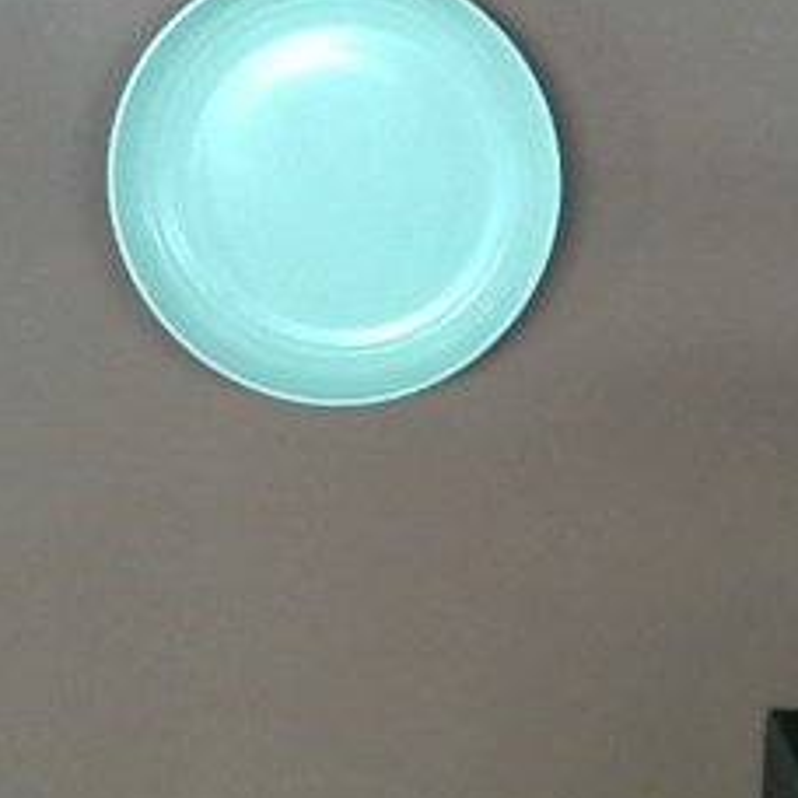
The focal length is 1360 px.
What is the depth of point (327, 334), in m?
0.623
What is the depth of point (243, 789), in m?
0.680
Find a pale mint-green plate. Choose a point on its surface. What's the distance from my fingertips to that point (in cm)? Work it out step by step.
Where the fingertips would meet: pixel (366, 787), depth ≈ 16.4 cm
Pale mint-green plate: pixel (337, 169), depth ≈ 61.2 cm
Forward = object depth - fingertip depth = 61.2 - 16.4 = 44.8 cm
Right of the fingertips ≈ -4.1 cm
Down from the fingertips ≈ -10.9 cm
Straight-line distance = √(forward² + right² + down²) = √(44.8² + (-4.1)² + (-10.9)²) = 46.3 cm
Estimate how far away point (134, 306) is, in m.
0.631
